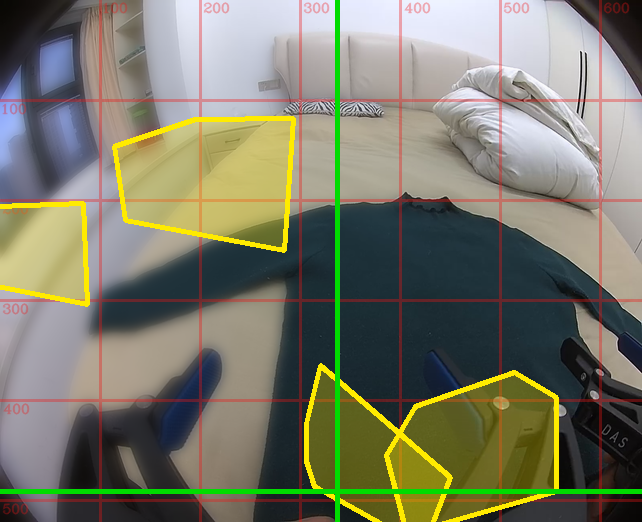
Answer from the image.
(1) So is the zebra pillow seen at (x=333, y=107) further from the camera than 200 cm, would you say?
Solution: no
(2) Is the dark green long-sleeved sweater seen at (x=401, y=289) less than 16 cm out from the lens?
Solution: no
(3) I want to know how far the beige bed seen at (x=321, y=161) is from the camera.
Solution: Depth: 60.2 cm.
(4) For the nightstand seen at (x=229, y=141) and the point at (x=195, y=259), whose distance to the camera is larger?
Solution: The nightstand seen at (x=229, y=141) is the farther one.
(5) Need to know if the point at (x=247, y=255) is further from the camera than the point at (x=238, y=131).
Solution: no
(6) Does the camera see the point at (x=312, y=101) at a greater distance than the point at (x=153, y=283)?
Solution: yes
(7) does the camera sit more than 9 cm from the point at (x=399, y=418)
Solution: yes
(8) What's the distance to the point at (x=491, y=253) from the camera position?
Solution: Estimated at 33.1 cm.
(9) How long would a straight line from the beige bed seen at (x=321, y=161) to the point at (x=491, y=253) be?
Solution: Roughly 47.3 cm.
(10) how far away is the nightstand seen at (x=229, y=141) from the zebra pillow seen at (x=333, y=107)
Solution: 79.8 cm or so.
